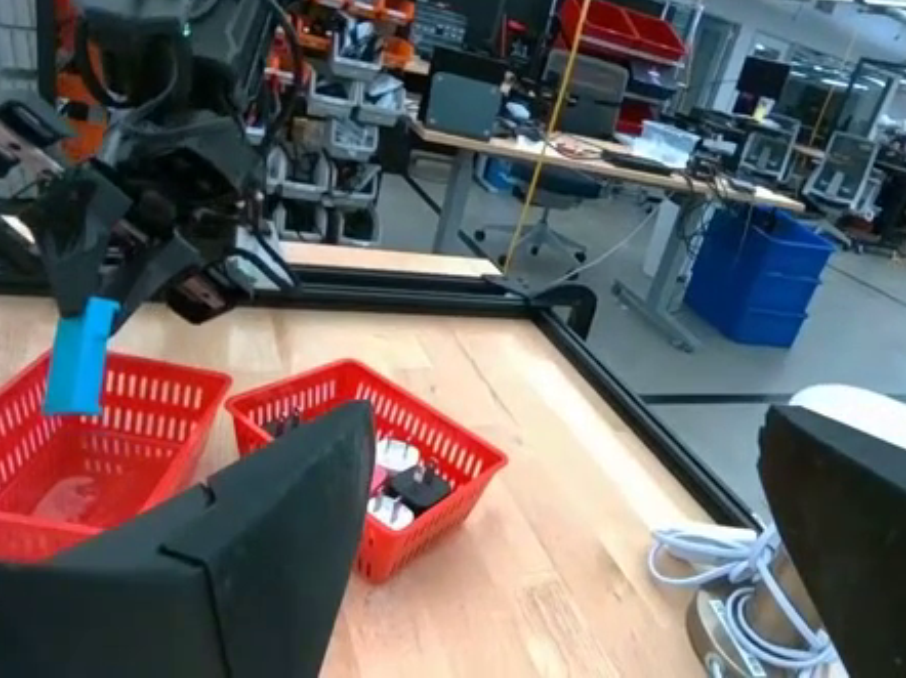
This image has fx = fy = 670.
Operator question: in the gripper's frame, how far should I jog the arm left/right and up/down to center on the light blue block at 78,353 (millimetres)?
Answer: Move 227 mm to the left and 83 mm down.
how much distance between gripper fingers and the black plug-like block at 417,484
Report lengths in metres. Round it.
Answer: Distance is 0.32 m.
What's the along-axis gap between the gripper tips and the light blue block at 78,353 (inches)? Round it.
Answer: Something like 8 in.
